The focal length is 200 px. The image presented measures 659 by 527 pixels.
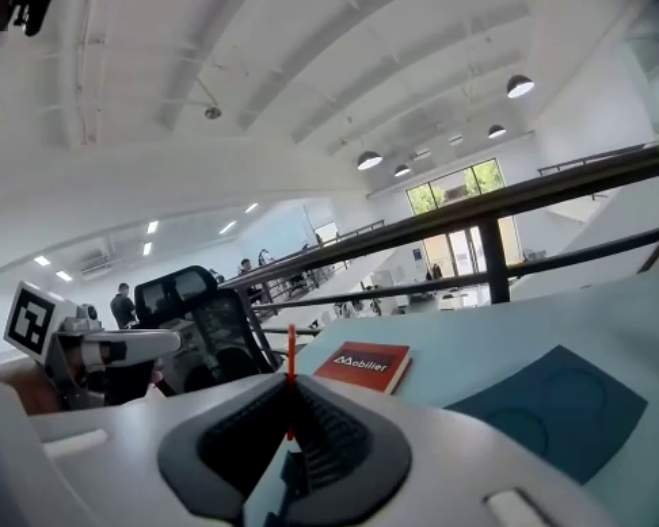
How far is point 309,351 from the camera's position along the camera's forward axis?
0.581 metres

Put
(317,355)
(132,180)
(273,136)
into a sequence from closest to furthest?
1. (317,355)
2. (132,180)
3. (273,136)

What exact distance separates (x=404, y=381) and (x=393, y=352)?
0.199ft

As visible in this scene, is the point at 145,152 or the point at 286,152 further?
the point at 286,152

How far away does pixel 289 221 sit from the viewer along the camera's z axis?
540.2cm

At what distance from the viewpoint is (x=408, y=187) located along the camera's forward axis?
236.27 inches

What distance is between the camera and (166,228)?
3667 mm

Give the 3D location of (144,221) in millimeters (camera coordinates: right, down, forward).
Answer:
(-2254, -565, 1887)

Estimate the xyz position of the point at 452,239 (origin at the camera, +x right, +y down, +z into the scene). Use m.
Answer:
(3.794, -0.767, 6.025)

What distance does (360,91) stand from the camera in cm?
336.4

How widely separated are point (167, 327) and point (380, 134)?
617.5cm

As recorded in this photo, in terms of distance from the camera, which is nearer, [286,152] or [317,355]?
[317,355]

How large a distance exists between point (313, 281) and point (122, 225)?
3.532m

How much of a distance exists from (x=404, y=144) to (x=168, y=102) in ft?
18.153

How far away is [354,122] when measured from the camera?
4401mm

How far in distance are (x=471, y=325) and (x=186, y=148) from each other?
3.787m

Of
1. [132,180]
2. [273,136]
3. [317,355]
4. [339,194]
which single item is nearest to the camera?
[317,355]

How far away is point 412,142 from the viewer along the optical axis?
5113 millimetres

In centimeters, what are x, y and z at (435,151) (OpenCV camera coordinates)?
(294.5, -301.9, 503.1)

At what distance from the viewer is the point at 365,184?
6.668m

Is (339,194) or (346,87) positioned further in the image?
(339,194)

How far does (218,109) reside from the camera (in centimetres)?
179.4

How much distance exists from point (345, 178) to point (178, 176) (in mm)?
4591
